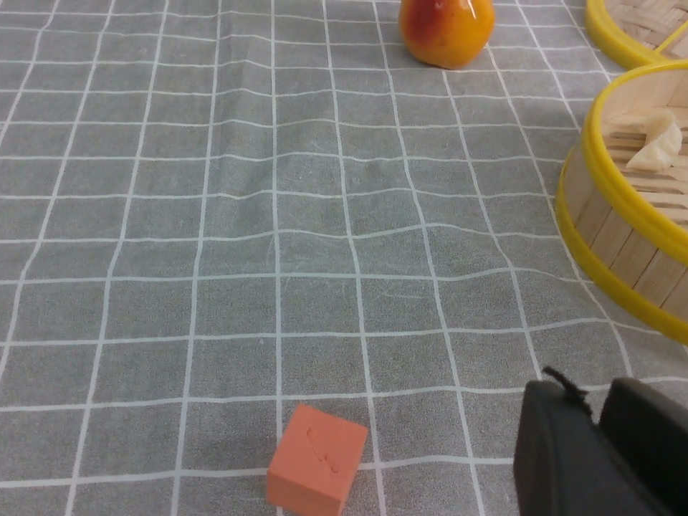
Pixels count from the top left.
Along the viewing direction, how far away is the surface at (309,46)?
The depth is 572 mm.
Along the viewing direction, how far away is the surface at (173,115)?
The depth is 494 mm.
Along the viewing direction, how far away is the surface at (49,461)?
The depth is 308 mm.
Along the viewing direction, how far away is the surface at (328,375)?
The depth is 352 mm.
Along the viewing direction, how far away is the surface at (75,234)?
The depth is 406 mm.
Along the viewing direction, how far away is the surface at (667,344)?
The depth is 379 mm.
